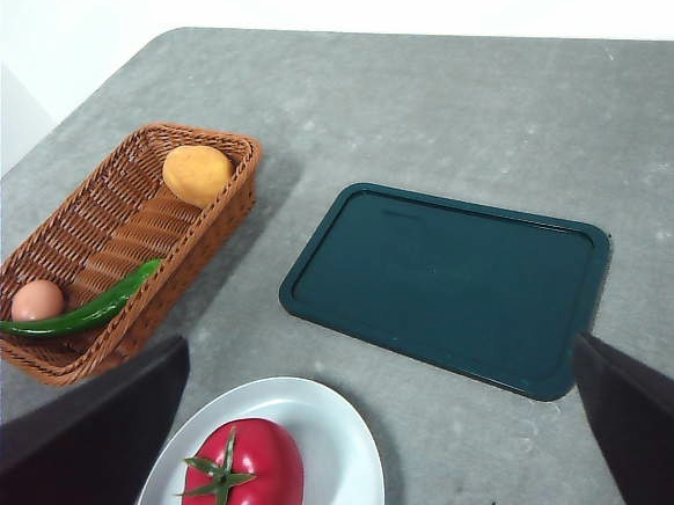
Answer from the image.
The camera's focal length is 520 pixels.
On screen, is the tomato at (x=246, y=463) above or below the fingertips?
Below.
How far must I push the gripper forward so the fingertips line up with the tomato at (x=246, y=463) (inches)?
6 inches.
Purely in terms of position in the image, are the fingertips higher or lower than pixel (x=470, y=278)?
Lower.
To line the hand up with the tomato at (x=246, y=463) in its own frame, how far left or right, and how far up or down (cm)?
Left 9 centimeters and down 19 centimeters.
